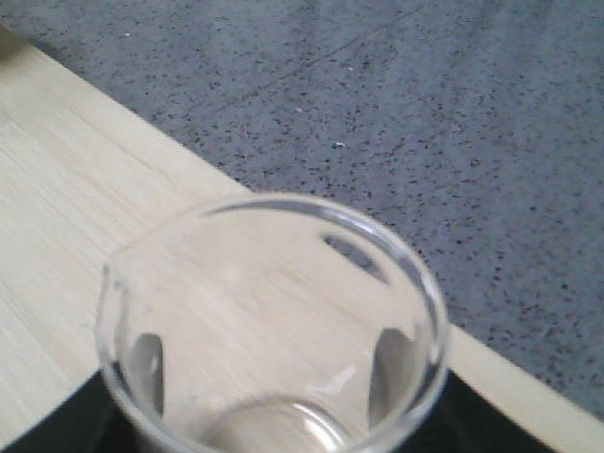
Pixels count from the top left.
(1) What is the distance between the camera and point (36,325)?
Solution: About 15.5 cm.
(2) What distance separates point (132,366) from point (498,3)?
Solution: About 34.0 cm.
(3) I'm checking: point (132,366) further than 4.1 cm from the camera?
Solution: Yes.
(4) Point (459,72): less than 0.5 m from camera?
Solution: Yes.
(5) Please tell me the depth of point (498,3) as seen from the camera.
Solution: About 36.3 cm.
